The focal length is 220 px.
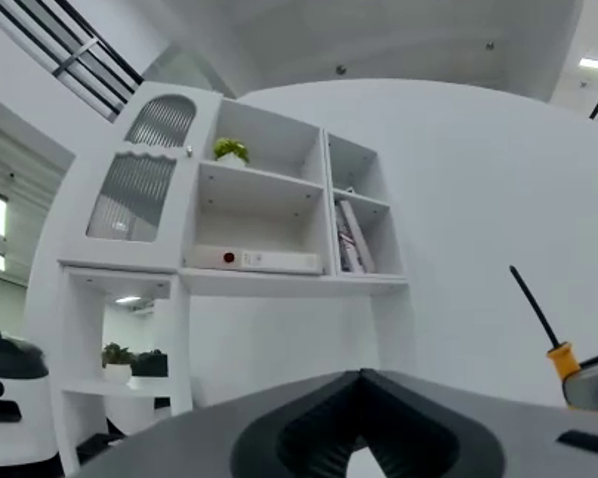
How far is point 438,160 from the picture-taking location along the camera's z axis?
3.158ft

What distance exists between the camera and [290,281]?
1.874ft

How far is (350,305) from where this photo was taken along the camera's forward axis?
0.96 metres

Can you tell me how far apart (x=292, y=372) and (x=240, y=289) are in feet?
1.99

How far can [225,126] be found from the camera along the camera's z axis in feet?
2.69

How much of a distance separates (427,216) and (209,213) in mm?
872

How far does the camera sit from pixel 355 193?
40.97 inches

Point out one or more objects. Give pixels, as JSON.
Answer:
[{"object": "screwdriver", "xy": [543, 324]}]

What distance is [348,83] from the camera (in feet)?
5.31

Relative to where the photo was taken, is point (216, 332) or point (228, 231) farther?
point (216, 332)

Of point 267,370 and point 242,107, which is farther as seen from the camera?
point 267,370

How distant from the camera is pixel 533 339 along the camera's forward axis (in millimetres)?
473

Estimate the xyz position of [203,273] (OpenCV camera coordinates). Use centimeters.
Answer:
(-21.5, 7.2, 49.7)

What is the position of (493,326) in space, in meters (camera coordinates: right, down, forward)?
(0.702, 0.316, 0.570)

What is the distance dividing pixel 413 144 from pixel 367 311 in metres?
0.93

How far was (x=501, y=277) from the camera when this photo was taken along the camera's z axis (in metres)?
0.63

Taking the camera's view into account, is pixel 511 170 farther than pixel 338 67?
No

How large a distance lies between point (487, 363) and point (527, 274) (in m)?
0.40
